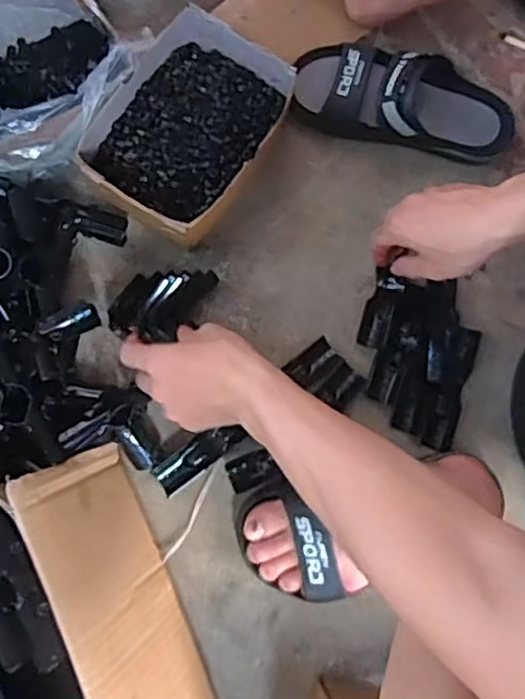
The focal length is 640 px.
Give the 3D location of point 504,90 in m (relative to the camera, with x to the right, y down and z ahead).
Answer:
(0.284, -0.306, 0.739)

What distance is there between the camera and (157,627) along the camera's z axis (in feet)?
2.037

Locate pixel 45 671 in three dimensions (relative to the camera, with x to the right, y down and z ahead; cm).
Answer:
(-16.5, 23.7, 52.0)

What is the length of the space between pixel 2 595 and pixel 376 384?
0.394 metres

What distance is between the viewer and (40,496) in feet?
1.807

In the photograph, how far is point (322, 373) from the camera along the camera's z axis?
26.96 inches

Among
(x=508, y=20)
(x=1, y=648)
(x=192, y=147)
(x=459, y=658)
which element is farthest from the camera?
(x=508, y=20)

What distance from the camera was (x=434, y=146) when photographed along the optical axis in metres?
0.707

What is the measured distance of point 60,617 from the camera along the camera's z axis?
534mm

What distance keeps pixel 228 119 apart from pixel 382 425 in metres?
0.360

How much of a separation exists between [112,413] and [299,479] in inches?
9.86

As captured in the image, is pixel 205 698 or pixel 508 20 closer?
pixel 205 698

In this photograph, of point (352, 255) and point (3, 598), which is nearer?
point (3, 598)

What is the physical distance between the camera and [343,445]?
0.432m

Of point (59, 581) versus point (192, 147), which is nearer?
point (59, 581)

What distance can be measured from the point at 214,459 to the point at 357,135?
15.18 inches

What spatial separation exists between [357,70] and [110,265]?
34.1cm

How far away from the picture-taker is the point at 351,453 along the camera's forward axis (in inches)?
16.73

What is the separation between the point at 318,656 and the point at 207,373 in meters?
0.320

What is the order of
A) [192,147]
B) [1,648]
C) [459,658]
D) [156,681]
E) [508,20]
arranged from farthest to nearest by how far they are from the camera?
[508,20]
[192,147]
[156,681]
[1,648]
[459,658]

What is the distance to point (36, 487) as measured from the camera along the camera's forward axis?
549 mm

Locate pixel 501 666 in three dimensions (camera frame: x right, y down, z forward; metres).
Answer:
(0.104, 0.136, 0.321)

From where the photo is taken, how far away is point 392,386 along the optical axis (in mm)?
687
